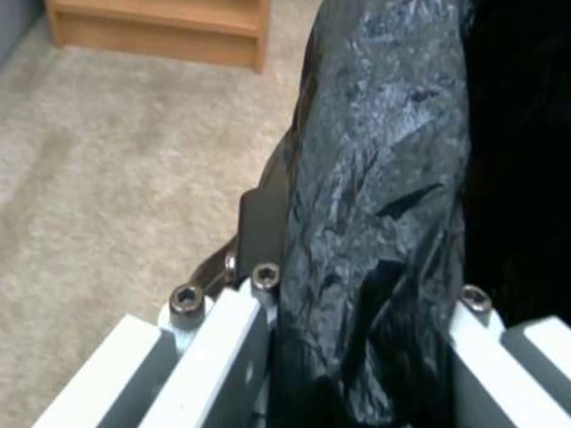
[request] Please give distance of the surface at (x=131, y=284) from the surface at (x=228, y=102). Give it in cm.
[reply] 31.7 centimetres
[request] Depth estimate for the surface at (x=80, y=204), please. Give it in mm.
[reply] 518 millimetres
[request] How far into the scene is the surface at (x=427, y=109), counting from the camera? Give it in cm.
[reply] 9.4 centimetres
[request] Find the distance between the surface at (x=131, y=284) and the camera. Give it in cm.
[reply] 46.3 centimetres
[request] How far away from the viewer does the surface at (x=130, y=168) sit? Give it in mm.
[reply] 568 millimetres
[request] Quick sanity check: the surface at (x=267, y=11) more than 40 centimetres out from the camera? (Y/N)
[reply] Y
